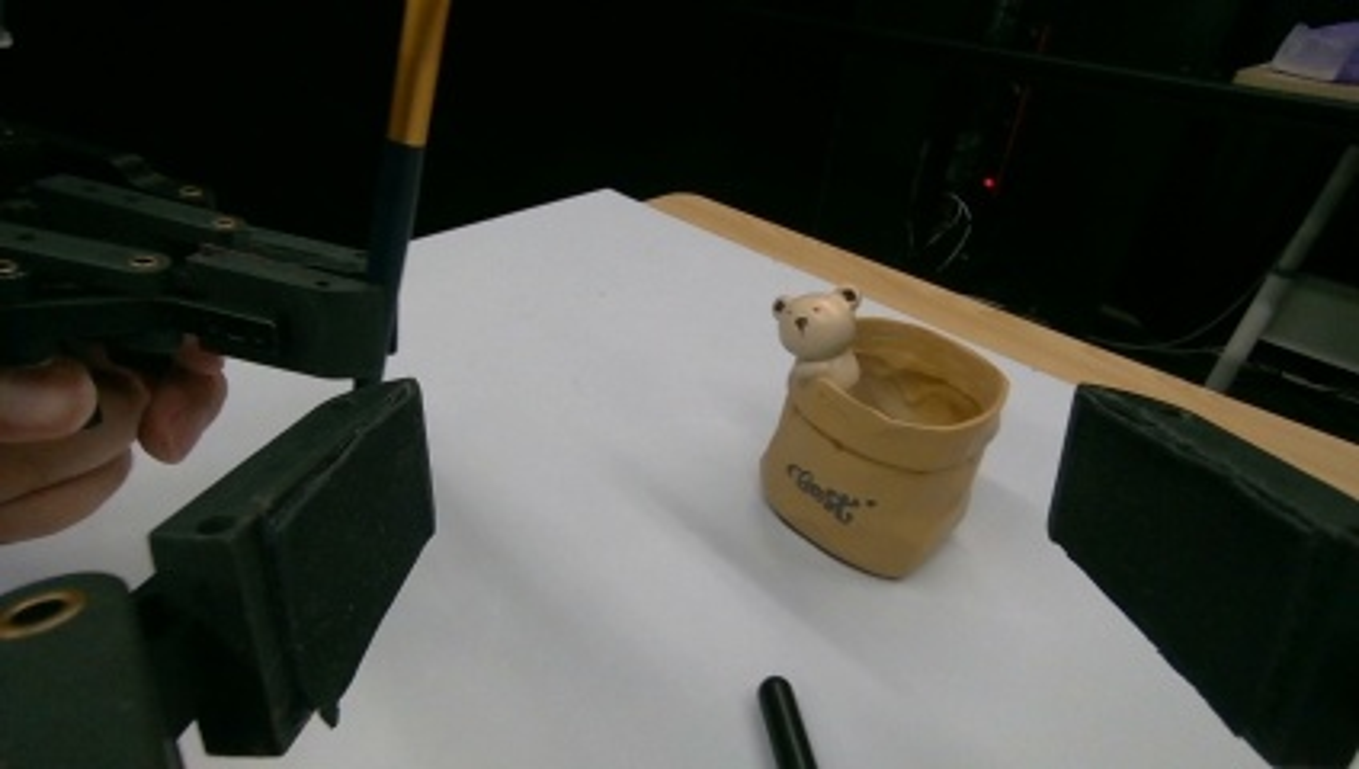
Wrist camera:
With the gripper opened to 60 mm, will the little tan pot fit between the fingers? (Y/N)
N.

